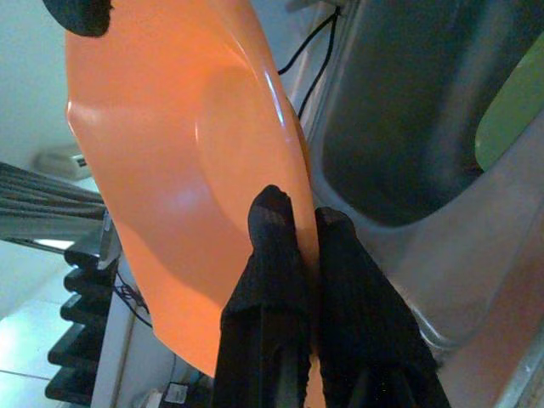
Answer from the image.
(1) How far from the camera would you say the surface at (148, 265) is? Give it in millimetres.
Solution: approximately 236 millimeters
(2) Estimate the camera's range to the surface at (98, 179). Give it in millimetres.
Solution: approximately 235 millimeters
(3) Who is nearer to the camera, the surface at (70, 49) or the surface at (465, 238)?
Solution: the surface at (465, 238)
